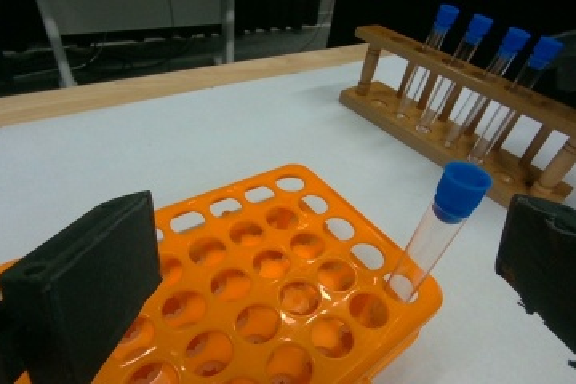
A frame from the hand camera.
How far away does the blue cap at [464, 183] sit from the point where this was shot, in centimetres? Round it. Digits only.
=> 12
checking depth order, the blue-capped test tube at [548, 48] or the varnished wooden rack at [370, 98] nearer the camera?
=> blue-capped test tube
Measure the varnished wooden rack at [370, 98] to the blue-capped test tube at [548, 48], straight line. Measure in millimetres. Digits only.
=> 172
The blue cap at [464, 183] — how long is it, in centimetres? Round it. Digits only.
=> 2
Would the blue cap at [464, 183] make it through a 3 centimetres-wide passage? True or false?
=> True.
